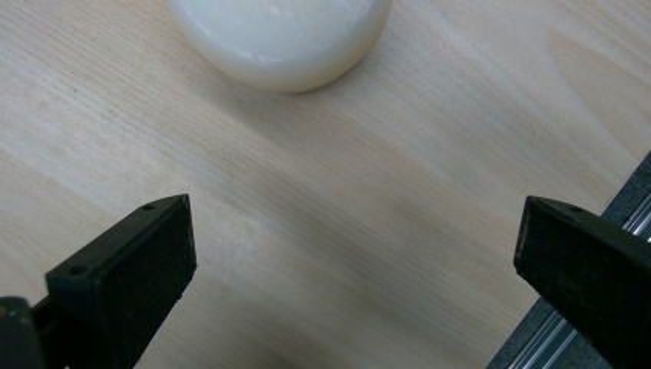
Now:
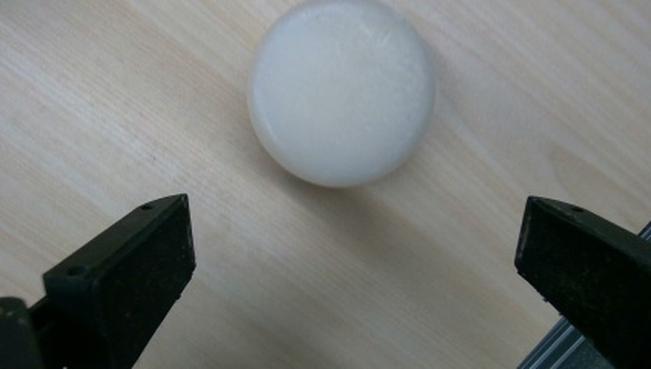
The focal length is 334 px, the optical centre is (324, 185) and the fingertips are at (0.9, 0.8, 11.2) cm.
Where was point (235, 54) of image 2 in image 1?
out of view
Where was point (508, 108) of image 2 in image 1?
out of view
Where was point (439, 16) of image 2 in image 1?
out of view
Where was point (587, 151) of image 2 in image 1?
[593, 38]
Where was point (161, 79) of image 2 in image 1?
out of view
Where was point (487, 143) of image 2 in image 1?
[472, 37]
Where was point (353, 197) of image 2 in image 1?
[317, 116]
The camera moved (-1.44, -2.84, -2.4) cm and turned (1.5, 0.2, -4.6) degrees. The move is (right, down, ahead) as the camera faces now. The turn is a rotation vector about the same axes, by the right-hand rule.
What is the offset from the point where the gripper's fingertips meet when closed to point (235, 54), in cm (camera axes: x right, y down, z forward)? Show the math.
In image 1: out of view, so can't triangulate
Depth ≈ 14.3 cm
Right of the camera = (x − centre x) × depth / focal length = (235 − 324) × 14.3 / 334 = -3.8 cm
Down from the camera = (y − centre y) × depth / focal length = (54 − 185) × 14.3 / 334 = -5.6 cm
Offset = (right, down, depth) − fingertips = (-3.8, -5.6, 14.3) − (0.9, 0.8, 11.2) = (-4.7, -6.4, 3.1) cm
Is that point where the fingertips would close? no
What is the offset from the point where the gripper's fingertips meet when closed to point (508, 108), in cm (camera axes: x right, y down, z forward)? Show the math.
In image 1: out of view, so can't triangulate
Depth ≈ 14.7 cm
Right of the camera = (x − centre x) × depth / focal length = (508 − 324) × 14.7 / 334 = 8.1 cm
Down from the camera = (y − centre y) × depth / focal length = (108 − 185) × 14.7 / 334 = -3.4 cm
Offset = (right, down, depth) − fingertips = (8.1, -3.4, 14.7) − (0.9, 0.8, 11.2) = (7.2, -4.2, 3.5) cm
Is that point where the fingertips would close? no
